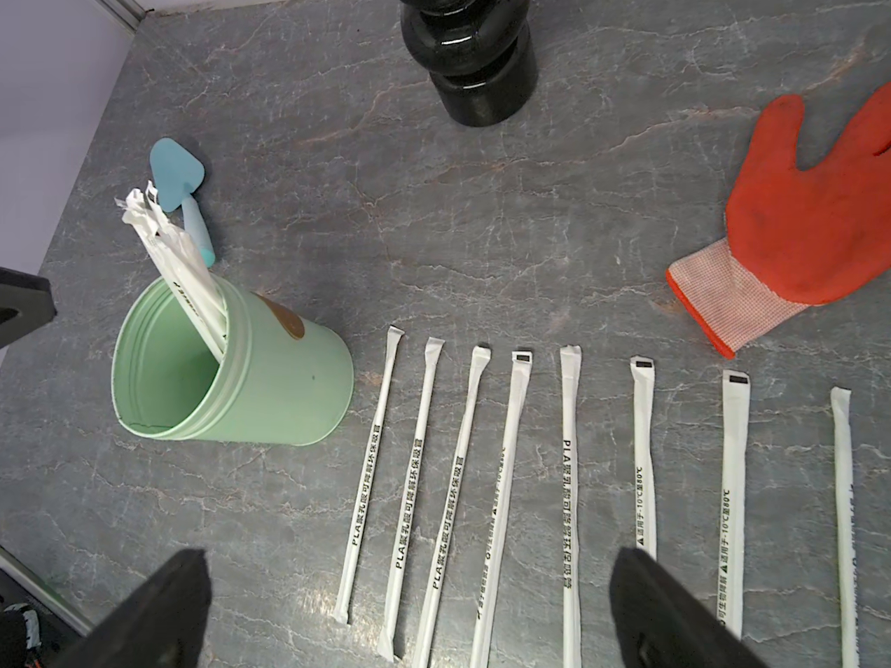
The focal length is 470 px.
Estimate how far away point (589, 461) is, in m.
0.332
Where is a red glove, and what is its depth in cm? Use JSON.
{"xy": [824, 226], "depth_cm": 30.1}
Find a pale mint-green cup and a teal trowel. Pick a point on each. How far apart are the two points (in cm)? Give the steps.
Pale mint-green cup: pixel (277, 392), depth ≈ 33.2 cm
Teal trowel: pixel (174, 168), depth ≈ 58.5 cm
Difference in the image plane ≈ 29.4 cm
Depth difference = 58.5 - 33.2 = 25.3 cm
Distance = √(difference in the image plane² + depth difference²) = √(29.4² + 25.3²) = 38.8 cm
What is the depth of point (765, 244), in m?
0.315
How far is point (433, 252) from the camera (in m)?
0.425
